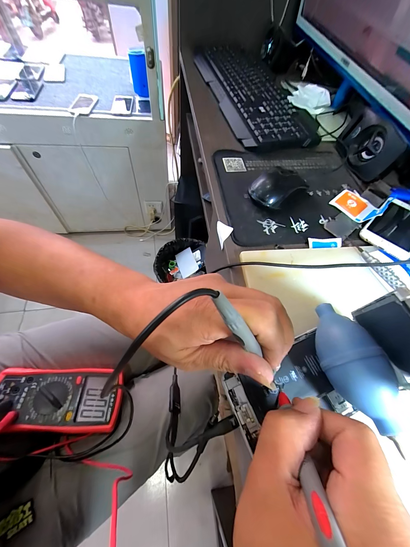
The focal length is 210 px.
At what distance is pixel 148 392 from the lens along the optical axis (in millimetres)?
384

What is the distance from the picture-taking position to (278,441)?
0.12m

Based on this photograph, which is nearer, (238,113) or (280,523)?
(280,523)

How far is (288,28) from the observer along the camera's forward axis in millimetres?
596

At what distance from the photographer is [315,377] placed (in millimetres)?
205

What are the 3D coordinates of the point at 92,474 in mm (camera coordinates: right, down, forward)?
(-165, 295, 313)

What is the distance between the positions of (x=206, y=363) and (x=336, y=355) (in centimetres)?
11.1

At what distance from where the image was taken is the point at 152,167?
2.870 feet

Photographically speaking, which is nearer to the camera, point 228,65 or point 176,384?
point 176,384

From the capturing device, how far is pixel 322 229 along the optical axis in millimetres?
317

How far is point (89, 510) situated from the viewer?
29.8 centimetres

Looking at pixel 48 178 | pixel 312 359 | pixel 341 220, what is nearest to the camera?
pixel 312 359

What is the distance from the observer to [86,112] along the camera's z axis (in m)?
0.71

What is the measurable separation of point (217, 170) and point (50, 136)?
740 millimetres

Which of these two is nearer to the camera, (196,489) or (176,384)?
(176,384)

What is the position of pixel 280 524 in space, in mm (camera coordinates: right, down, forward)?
(37, 123, 104)

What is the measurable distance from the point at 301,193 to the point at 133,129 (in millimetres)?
708

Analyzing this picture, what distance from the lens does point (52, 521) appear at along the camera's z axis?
0.927 feet

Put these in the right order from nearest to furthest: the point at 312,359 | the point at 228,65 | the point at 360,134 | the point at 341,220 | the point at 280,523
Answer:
the point at 280,523, the point at 312,359, the point at 341,220, the point at 360,134, the point at 228,65

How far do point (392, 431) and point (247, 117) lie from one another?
0.50m

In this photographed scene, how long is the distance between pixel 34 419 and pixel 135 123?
0.86m

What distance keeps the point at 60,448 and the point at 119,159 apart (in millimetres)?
889

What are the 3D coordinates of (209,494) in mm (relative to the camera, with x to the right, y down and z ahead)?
(15, 740, 713)
